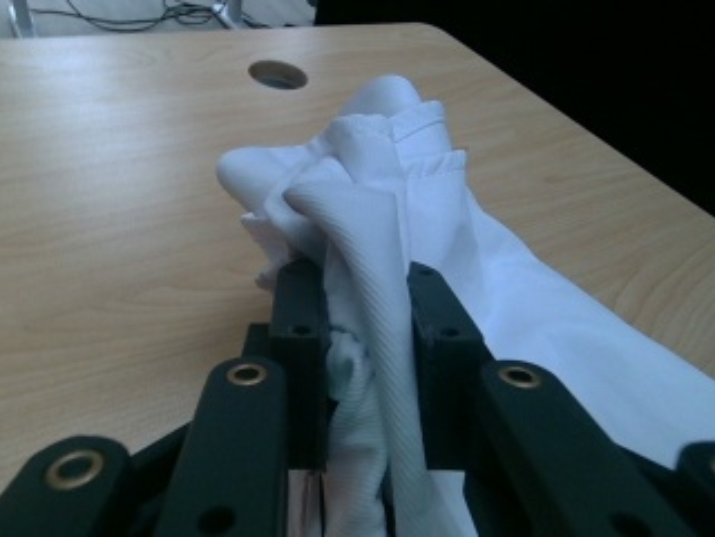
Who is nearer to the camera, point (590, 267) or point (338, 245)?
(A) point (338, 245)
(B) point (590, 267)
A

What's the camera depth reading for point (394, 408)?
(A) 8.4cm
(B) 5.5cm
A

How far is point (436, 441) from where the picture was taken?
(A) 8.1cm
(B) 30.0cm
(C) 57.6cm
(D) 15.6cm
A

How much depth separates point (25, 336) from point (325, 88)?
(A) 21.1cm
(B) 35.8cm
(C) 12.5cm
A

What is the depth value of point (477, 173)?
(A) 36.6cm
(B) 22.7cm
A

